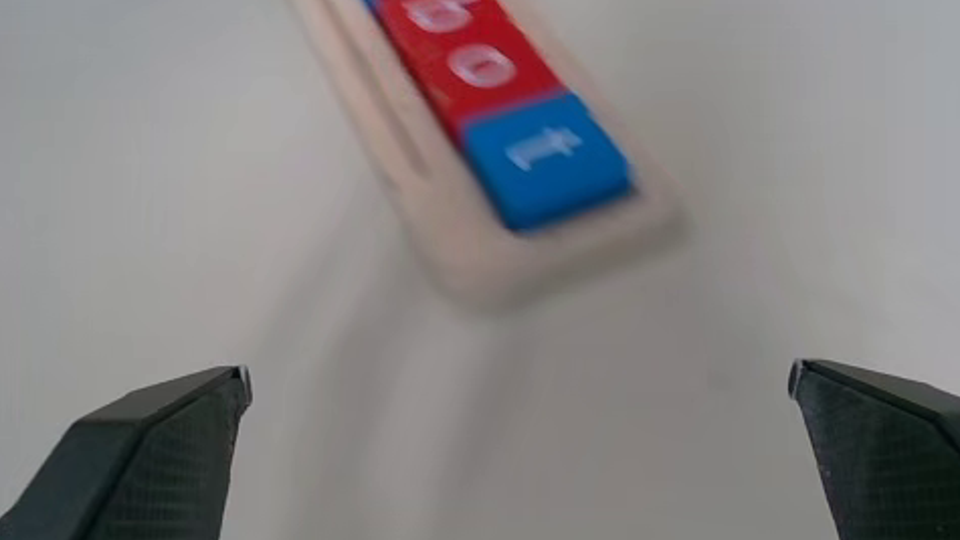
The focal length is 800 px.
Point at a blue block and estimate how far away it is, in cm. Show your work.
Pixel: (544, 162)
Edges: (484, 184), (606, 135)
Apparent span = sqrt((606 - 484)^2 + (184 - 135)^2) = 131 px
Physical span: about 3.4 cm
Depth = focal length * physical span / apparent span = 800 * 3.4 / 131 = 20.8 cm
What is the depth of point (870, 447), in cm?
8.6
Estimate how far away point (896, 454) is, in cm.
8.0
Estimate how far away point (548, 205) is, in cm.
19.4
